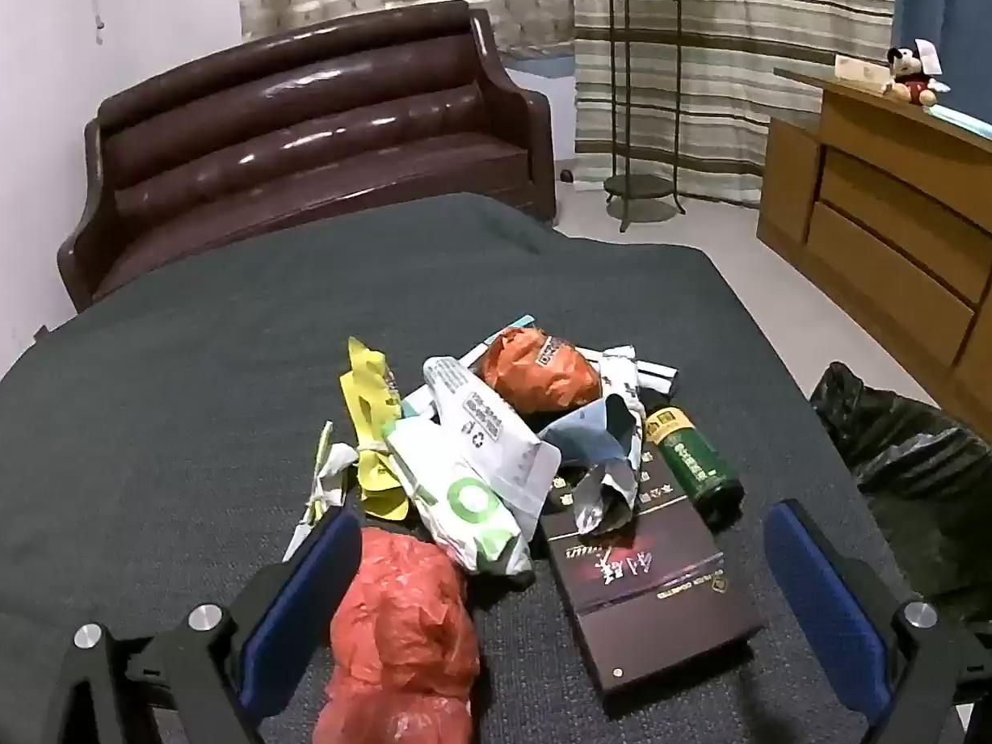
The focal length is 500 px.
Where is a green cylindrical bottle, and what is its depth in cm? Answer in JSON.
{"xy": [695, 464], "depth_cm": 17.4}
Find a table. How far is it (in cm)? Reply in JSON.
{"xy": [150, 396], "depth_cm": 25.6}
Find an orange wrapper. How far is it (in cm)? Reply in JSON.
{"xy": [542, 372], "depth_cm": 20.8}
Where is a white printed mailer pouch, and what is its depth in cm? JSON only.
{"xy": [494, 429], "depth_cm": 17.5}
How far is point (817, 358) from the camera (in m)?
1.178
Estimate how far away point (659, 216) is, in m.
1.888
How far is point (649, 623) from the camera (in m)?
0.132
